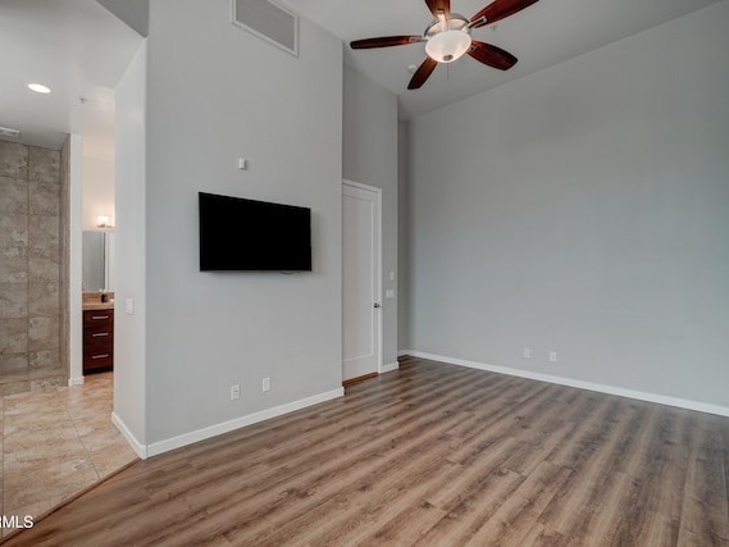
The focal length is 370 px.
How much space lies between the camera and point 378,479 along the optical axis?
2.47 metres

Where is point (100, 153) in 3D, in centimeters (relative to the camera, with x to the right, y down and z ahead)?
(-372, -169, 512)

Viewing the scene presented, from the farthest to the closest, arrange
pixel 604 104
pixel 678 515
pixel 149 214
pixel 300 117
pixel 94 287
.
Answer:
pixel 94 287 → pixel 604 104 → pixel 300 117 → pixel 149 214 → pixel 678 515

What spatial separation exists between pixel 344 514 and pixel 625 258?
4.01 meters

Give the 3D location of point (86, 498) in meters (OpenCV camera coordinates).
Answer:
(-1.67, 1.35, 2.17)

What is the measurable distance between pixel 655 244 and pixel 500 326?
1966 millimetres

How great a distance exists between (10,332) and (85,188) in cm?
224

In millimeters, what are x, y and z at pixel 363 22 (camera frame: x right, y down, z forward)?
(-20, -2587, 3854)

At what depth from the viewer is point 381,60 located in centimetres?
454

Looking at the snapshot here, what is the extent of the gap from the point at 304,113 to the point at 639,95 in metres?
3.66

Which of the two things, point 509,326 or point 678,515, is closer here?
point 678,515

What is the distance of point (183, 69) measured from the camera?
2863mm

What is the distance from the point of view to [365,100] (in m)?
4.91

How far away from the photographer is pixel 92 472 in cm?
245

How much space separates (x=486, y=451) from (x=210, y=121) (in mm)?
3427

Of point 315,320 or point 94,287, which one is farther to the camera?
point 94,287

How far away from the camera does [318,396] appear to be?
3.87m

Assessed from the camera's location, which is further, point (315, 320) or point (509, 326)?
point (509, 326)

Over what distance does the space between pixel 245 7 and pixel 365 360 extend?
4.00 meters

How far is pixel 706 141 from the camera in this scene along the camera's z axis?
384cm

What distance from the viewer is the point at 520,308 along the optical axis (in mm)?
5062

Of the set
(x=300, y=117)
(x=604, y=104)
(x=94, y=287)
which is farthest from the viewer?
(x=94, y=287)

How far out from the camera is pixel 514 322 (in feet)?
16.8
